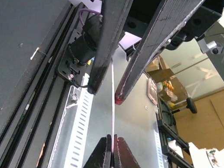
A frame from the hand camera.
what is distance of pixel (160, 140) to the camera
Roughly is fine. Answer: 68 cm
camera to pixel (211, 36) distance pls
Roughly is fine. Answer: 78 cm
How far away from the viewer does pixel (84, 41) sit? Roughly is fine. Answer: 41 cm
